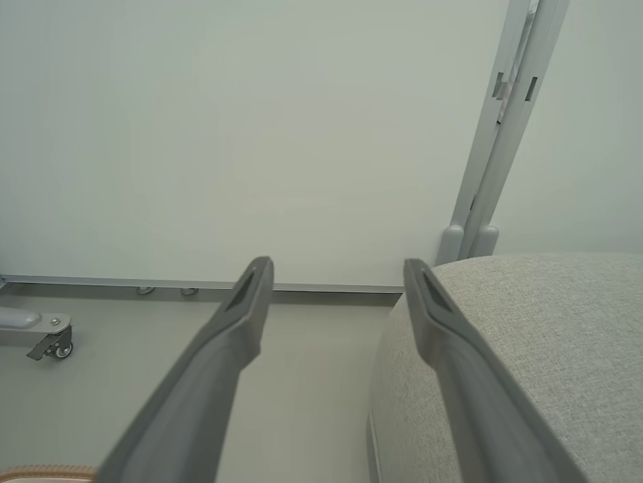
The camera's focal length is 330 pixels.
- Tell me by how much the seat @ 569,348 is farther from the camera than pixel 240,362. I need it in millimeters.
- 157 millimeters.
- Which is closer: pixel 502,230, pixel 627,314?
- Pixel 627,314.
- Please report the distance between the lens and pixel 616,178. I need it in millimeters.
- 568 millimeters.
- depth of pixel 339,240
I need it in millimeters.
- 646 millimeters.
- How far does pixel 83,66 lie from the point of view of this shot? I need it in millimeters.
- 476 millimeters.
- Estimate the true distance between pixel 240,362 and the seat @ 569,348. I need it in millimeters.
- 266 millimeters.
